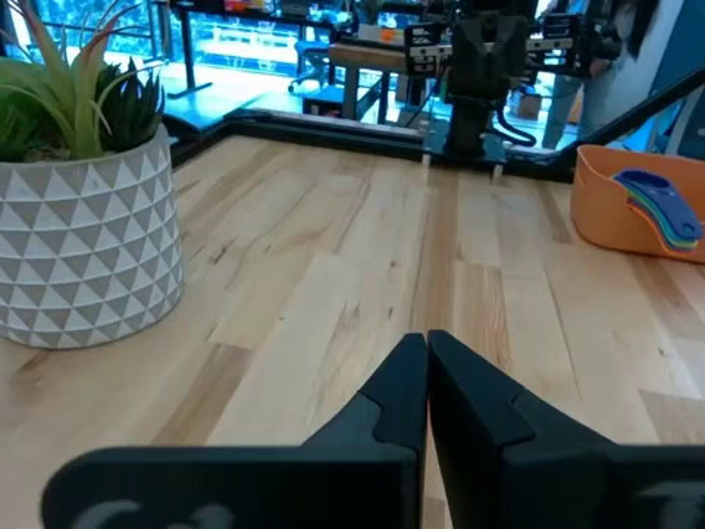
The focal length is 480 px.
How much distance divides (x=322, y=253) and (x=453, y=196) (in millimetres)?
252

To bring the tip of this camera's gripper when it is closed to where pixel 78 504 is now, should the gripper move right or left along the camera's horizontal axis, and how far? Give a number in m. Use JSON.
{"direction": "left", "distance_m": 0.038}

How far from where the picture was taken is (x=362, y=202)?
0.60m

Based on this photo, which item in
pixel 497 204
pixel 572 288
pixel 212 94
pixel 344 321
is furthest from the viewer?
pixel 212 94

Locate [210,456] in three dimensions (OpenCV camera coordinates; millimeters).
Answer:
(-11, 14, 36)

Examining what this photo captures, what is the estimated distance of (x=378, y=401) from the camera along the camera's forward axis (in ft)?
0.23

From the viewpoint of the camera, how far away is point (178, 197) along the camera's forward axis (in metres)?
0.56

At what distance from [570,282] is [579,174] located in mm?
169

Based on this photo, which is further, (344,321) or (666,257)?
(666,257)

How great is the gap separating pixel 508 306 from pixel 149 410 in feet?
0.95

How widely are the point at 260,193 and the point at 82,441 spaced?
1.250 feet

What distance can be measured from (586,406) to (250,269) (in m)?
0.29

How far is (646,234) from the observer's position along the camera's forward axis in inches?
19.92

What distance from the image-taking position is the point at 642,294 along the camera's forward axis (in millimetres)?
450

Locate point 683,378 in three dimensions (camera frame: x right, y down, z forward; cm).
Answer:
(25.0, 8.6, 34.1)

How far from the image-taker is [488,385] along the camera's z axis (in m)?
0.07

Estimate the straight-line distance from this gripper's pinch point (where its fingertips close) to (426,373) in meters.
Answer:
0.03

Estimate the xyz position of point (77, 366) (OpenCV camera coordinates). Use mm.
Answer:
(-174, 65, 310)

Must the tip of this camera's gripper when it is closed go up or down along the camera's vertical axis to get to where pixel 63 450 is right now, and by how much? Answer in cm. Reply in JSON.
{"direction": "down", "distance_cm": 7.7}

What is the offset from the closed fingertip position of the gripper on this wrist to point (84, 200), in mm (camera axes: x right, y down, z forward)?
(-171, -57, 174)

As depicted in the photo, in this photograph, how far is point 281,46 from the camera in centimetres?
347.8

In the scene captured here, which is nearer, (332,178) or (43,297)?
(43,297)

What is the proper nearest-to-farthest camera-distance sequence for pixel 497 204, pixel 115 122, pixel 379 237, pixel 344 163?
pixel 115 122 < pixel 379 237 < pixel 497 204 < pixel 344 163

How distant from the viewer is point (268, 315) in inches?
14.73

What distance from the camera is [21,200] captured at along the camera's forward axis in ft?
0.89

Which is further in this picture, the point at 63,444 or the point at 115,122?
the point at 115,122

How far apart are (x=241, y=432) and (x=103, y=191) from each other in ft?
0.53
